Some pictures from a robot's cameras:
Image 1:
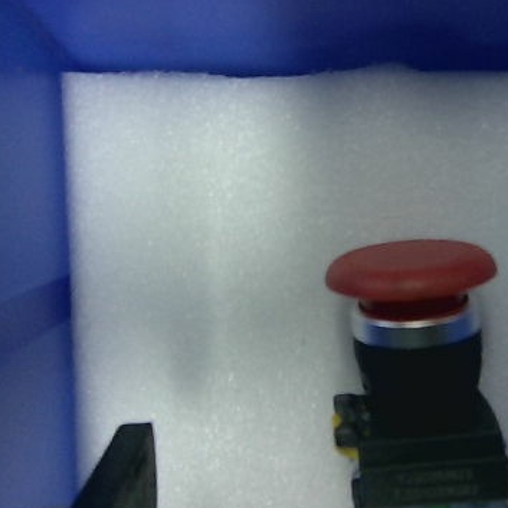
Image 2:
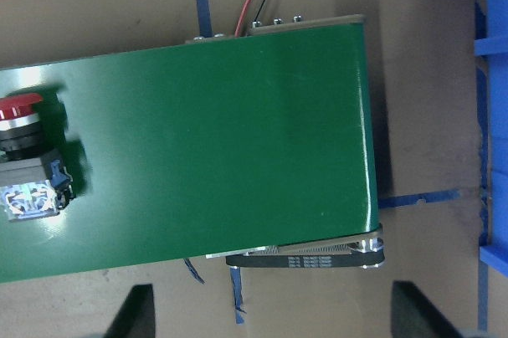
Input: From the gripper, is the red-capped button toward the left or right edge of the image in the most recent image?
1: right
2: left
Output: 2
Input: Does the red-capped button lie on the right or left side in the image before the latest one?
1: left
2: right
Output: 2
